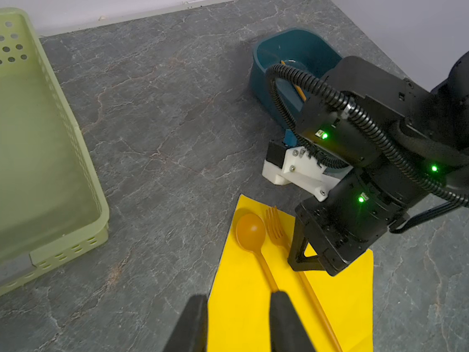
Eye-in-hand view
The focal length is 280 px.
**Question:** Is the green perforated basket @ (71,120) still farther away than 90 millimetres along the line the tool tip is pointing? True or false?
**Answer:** True.

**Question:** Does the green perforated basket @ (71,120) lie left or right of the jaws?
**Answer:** My answer: left.

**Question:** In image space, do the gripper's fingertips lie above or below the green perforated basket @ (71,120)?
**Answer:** The gripper's fingertips appear below the green perforated basket @ (71,120) in the photo.

